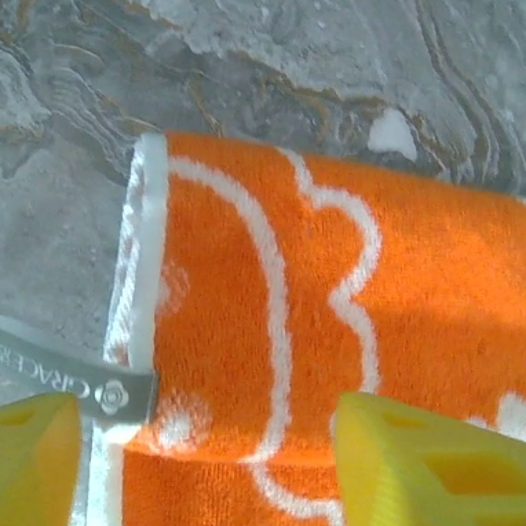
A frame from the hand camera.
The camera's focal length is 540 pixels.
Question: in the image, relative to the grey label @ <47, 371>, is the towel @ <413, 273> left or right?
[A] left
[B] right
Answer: [B]

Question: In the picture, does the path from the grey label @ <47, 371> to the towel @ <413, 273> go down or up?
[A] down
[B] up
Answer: [B]

